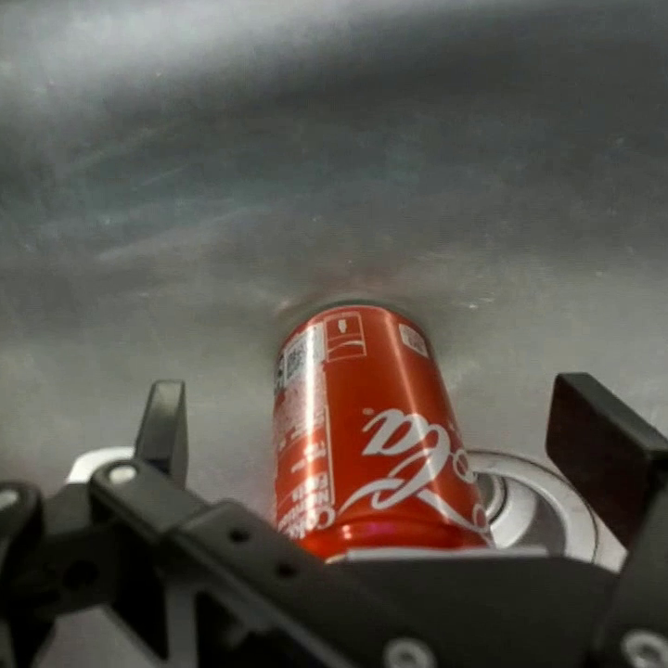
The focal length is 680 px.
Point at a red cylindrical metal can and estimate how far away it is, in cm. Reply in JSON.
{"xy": [376, 490], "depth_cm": 14.5}
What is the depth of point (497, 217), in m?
0.203
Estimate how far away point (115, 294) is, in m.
0.225
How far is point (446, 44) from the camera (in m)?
0.178
